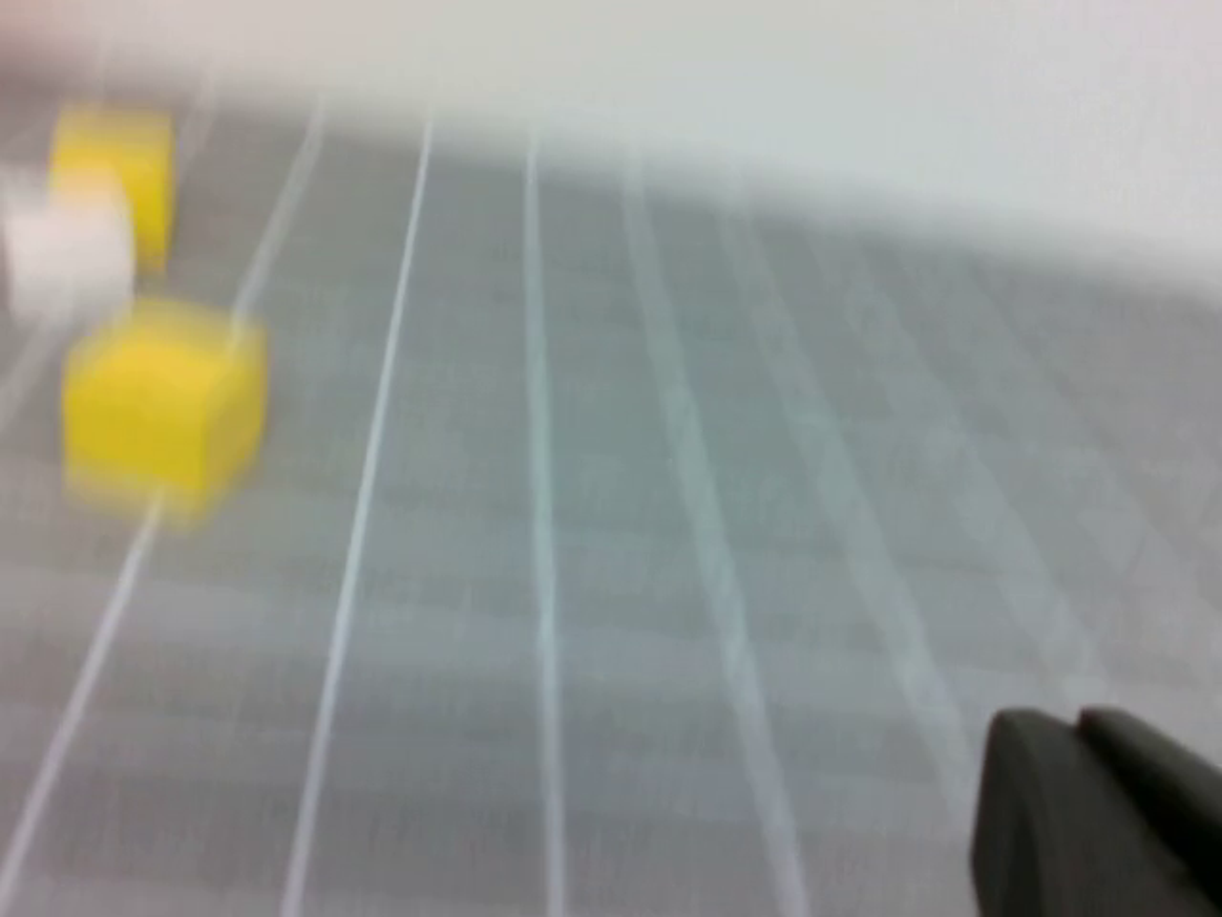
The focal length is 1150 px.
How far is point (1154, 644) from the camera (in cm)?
34.7
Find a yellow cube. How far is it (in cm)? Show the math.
Pixel: (165, 405)
Edge pixels: (64, 381), (261, 433)
Size in pixels = sqrt((261 - 64)^2 + (433 - 381)^2) = 204 px
True size: about 5.0 cm
Depth = focal length * true size / size in pixels = 1150 * 5.0 / 204 = 28.2 cm
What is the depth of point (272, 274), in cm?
41.6
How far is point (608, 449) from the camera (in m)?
0.369
